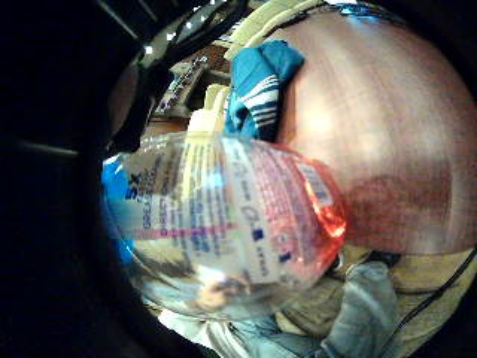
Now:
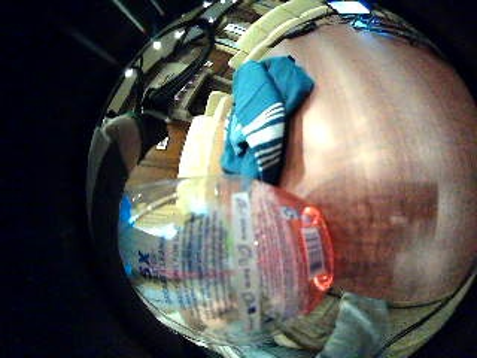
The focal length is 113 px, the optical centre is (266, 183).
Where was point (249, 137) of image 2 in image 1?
[247, 102]
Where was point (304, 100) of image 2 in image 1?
[296, 72]
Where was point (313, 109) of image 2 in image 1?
[305, 80]
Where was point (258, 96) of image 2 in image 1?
[254, 72]
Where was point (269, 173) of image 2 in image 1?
[265, 131]
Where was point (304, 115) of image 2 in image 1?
[297, 85]
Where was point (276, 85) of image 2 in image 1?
[270, 62]
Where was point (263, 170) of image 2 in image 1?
[259, 128]
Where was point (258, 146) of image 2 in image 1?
[255, 107]
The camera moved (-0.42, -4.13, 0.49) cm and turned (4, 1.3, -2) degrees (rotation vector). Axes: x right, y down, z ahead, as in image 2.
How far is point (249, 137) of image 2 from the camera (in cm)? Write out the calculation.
Same point in image 1: (247, 102)
Lens distortion: too large to triangulate
Depth ≈ 11.7 cm
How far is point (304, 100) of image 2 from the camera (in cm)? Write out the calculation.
Same point in image 1: (296, 72)
Lens distortion: too large to triangulate
Depth ≈ 12.4 cm
